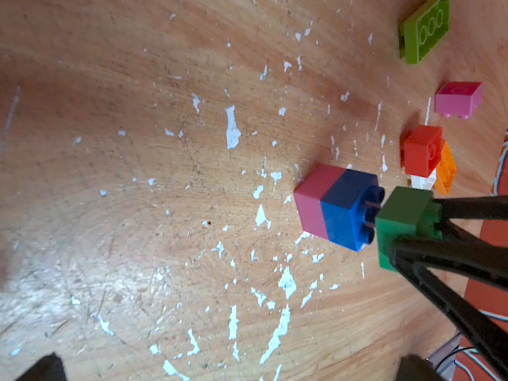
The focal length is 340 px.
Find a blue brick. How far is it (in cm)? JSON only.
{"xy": [349, 214], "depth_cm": 18.4}
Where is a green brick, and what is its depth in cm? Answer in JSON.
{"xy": [405, 222], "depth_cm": 17.0}
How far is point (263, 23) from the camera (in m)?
0.17
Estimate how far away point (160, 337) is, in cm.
16.1
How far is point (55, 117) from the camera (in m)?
0.11
